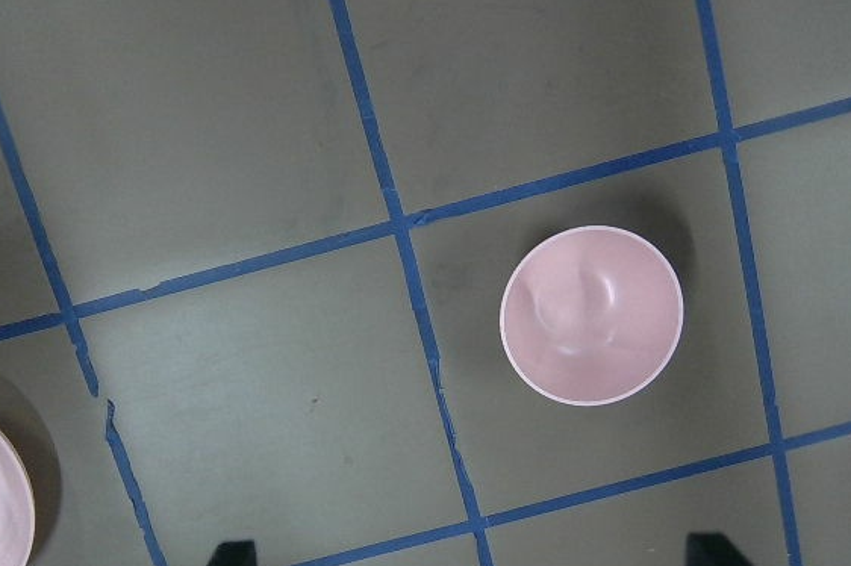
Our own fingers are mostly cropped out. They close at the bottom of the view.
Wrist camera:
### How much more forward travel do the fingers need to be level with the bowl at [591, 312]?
~353 millimetres

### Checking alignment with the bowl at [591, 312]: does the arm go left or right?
right

